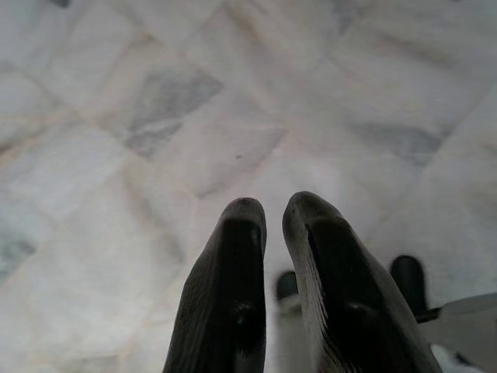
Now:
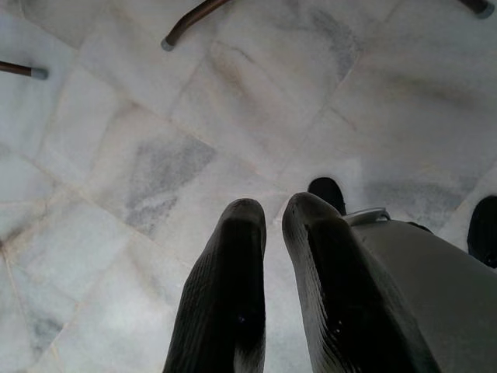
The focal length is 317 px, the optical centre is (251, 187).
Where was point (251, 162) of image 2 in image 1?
[256, 96]
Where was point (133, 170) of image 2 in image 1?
[140, 96]
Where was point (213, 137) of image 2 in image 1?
[222, 72]
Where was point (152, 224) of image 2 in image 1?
[152, 148]
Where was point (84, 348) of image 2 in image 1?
[56, 274]
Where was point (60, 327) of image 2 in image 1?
[32, 250]
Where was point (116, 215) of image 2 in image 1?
[116, 137]
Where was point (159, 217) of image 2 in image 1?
[160, 141]
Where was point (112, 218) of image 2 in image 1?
[111, 140]
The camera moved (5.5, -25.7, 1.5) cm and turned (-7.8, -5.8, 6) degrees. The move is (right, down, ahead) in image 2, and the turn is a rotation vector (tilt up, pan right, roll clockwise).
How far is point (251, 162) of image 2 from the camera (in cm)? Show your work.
In image 1: (256, 96)
Lens distortion: small
Without the rotation = (256, 96) rotated by (7.8, 5.8, -6) degrees = (277, 45)
Shift in y = 45 - 162 = -117 px
Pixels from centre = 45 - 187 = -142 px
Depth = (focal length * move down - pixels from centre * move ahead) / shift = (317 * (-25.7) - (-142) * 1.5) / (-117) = (-8146.9 - (-213)) / (-117) = -7933.9 / (-117) = 67.8 cm
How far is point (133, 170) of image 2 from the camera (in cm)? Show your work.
In image 1: (140, 96)
Lens distortion: small
Without the rotation = (140, 96) rotated by (7.8, 5.8, -6) degrees = (159, 62)
Shift in y = 62 - 170 = -108 px
Pixels from centre = 62 - 187 = -125 px
Depth = (focal length * move down - pixels from centre * move ahead) / shift = (317 * (-25.7) - (-125) * 1.5) / (-108) = (-8146.9 - (-187.5)) / (-108) = -7959.4 / (-108) = 73.7 cm
